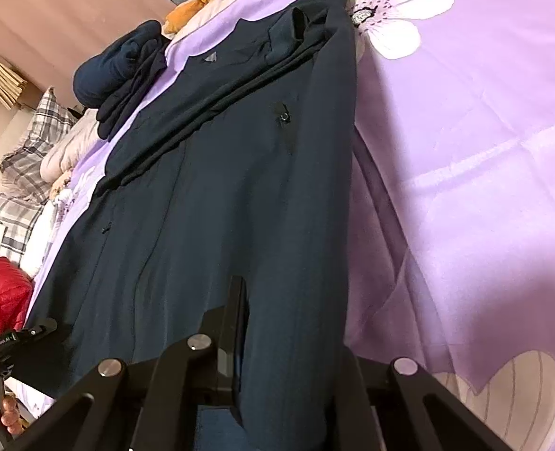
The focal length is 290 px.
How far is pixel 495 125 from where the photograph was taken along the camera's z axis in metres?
0.138

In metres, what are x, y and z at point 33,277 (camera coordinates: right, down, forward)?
(-0.741, 0.173, 0.646)

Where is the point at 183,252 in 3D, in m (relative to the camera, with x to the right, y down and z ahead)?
(-0.076, 0.022, 0.227)

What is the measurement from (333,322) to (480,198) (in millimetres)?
116

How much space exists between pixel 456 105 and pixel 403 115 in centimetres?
4.2

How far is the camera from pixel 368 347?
0.438 ft

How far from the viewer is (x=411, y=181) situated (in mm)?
163

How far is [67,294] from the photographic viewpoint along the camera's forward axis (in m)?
0.338

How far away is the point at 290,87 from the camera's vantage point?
27.5 centimetres

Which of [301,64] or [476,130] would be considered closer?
[476,130]

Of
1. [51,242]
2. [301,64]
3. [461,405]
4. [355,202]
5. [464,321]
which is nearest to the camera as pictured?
[461,405]

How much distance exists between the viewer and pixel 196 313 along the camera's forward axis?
0.622 ft

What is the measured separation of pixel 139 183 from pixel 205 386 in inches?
15.39

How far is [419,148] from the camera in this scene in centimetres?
16.9

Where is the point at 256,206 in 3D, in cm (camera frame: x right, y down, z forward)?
(-1.5, -1.4, 20.7)

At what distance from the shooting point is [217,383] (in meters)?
0.072

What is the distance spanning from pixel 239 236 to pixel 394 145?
4.91 inches

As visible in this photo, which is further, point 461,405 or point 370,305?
point 370,305

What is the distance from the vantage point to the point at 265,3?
1.678 ft

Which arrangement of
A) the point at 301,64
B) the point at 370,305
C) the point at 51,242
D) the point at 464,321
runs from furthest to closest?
the point at 51,242 > the point at 301,64 > the point at 370,305 > the point at 464,321

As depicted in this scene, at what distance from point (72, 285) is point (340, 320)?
1.396ft

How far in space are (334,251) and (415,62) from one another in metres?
0.212

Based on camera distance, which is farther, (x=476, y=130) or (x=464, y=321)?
(x=476, y=130)
